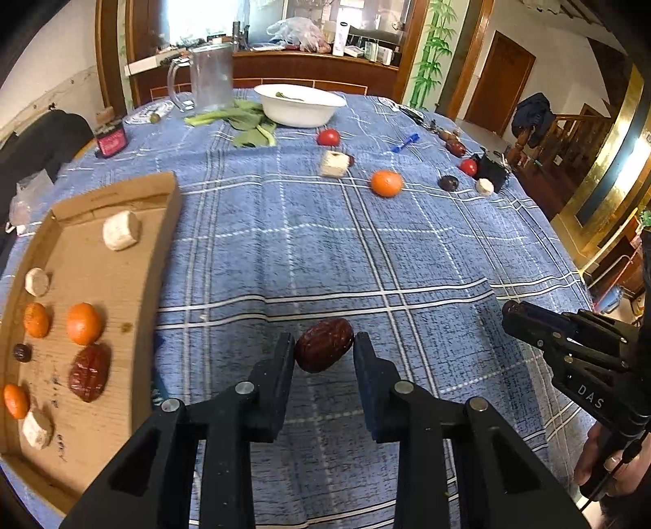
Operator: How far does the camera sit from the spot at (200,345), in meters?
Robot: I'd estimate 0.150 m.
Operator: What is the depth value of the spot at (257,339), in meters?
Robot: The camera is 0.159 m from the spot at (257,339).
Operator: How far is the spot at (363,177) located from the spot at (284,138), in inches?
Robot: Best guess: 5.4 in.
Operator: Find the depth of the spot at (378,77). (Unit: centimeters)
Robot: Somewhere near 71.2 cm.
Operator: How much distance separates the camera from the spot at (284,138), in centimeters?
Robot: Around 32.4 cm.
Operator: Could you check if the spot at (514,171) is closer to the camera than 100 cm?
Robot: no
